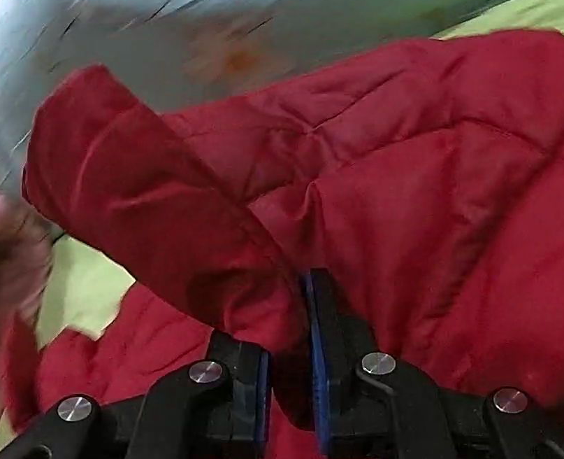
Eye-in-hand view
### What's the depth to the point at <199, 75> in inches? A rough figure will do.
About 17 in.

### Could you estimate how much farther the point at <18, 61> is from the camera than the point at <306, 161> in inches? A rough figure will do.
The point at <18, 61> is farther by 12 in.

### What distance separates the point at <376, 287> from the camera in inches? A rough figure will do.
About 5 in.

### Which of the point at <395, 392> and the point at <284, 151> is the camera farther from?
The point at <284, 151> is farther.

